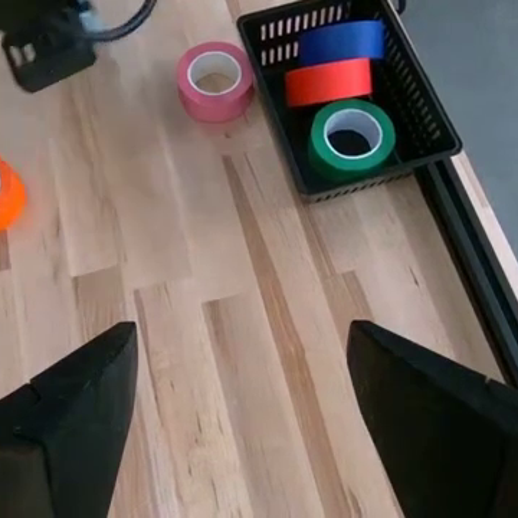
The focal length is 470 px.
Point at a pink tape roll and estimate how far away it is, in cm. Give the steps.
Position in the image: (215, 58)
Edge pixels: (215, 42), (215, 121)
Size in the image = 121 - 42 = 79 px
True size ≈ 6.5 cm
Distance from the camera = focal length × true size / size in the image = 470 × 6.5 / 79 = 38.7 cm
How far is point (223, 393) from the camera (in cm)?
31.8
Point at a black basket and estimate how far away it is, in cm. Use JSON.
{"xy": [429, 143], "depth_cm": 32.8}
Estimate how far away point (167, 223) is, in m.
0.360
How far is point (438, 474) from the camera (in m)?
0.073
